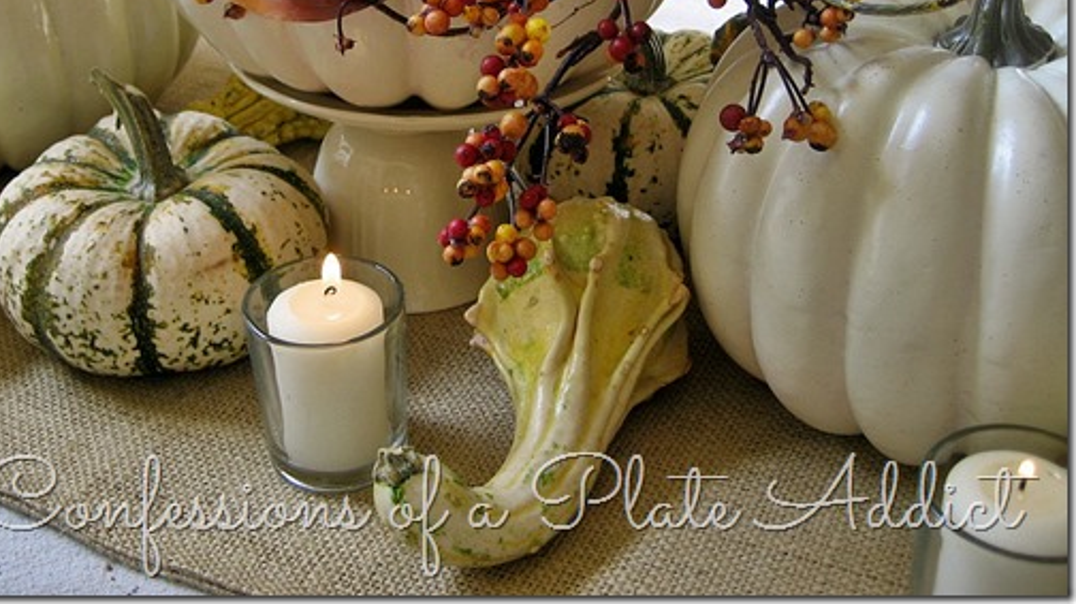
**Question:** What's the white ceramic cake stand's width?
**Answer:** 5.5 inches

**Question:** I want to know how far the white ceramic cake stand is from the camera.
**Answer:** 36.2 inches

